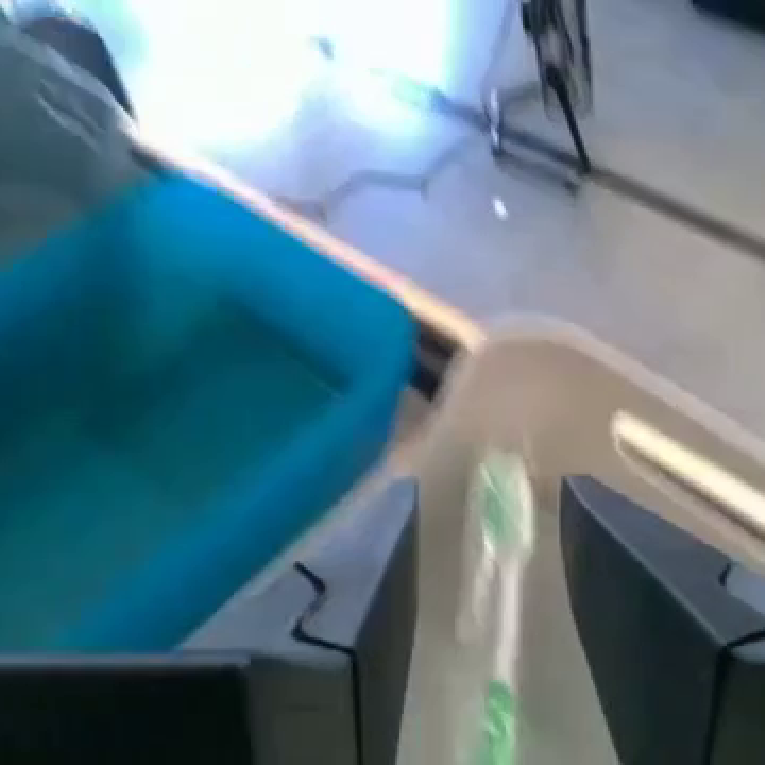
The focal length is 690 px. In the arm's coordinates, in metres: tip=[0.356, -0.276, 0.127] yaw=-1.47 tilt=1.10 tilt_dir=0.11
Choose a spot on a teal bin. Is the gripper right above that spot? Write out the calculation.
Teal bin: pixel (30, 474)
Going straight down, the gripper lands at: (484, 720)
Gap right in the picture ≈ -0.161 m
Gap up in the picture ≈ 0.082 m
Picture right, in the arm's axes = (cos(yaw), sin(yaw)) = (cos(-1.47), sin(-1.47)) = (0.101, -0.995)
Picture up, in the arm's axes = (-sin(yaw), cos(yaw)) = (0.995, 0.101)
Move = gap right × picture right + gap up × picture up = -0.161 × (0.101, -0.995) + 0.082 × (0.995, 0.101) = (0.065, 0.168) m
New position = tip + move = (0.356, -0.276) + (0.065, 0.168) = (0.421, -0.108) m
Length of the move = √(0.065² + 0.168²) = 0.180 m
Lined up (within 0.02 m)? 0.180 ≥ 0.02, so no
